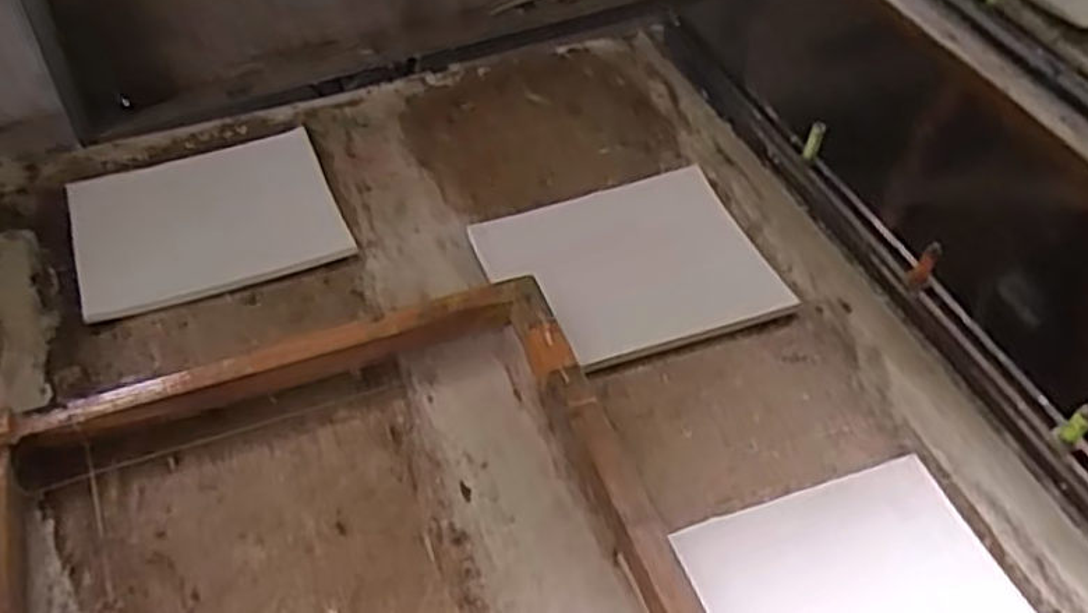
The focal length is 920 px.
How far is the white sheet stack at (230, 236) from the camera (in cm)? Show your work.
Endpoints: (73, 257), (332, 192)
Physical size ~ 28.6 cm
Apparent size = sqrt((332 - 73)**2 + (257 - 192)**2) = 267 px
Distance = focal length * physical size / apparent size = 920 * 28.6 / 267 = 98.5 cm
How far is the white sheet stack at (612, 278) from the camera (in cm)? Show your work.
Endpoints: (467, 228), (798, 303)
Physical size ~ 34.5 cm
Apparent size = sqrt((798 - 467)**2 + (303 - 228)**2) = 339 px
Distance = focal length * physical size / apparent size = 920 * 34.5 / 339 = 93.6 cm
